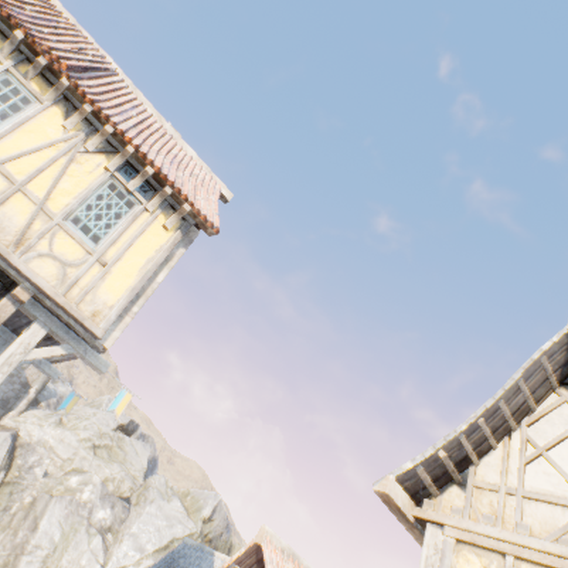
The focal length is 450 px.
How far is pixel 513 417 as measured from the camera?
730 centimetres

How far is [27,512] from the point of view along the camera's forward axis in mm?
36012

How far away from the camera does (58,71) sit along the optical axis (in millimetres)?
7323

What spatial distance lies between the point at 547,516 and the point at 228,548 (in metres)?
40.8

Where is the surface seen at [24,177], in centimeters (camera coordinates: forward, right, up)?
(708, -429, 179)

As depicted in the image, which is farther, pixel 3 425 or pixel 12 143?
pixel 3 425

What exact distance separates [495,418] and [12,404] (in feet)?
146

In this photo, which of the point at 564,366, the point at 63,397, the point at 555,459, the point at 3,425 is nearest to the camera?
the point at 555,459

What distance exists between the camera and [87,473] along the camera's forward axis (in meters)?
39.1

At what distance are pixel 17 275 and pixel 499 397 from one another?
7.46 meters

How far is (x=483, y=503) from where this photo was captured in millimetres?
6996

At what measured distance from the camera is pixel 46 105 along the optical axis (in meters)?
7.44

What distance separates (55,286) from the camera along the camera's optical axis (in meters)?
7.18

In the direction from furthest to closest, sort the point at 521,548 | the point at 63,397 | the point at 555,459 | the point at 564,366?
the point at 63,397 → the point at 564,366 → the point at 555,459 → the point at 521,548

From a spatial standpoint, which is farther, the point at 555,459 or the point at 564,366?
the point at 564,366

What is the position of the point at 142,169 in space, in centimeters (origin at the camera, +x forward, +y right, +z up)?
(853, -280, 231)

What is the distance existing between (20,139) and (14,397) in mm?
41319

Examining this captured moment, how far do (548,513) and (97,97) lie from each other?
10.1 meters

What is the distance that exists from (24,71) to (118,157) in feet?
7.03

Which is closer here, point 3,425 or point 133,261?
point 133,261

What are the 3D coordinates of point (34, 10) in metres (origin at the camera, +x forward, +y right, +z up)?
(8.31, -5.10, 5.61)

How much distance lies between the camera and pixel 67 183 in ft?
24.7

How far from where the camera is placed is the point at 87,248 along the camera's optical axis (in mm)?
7588
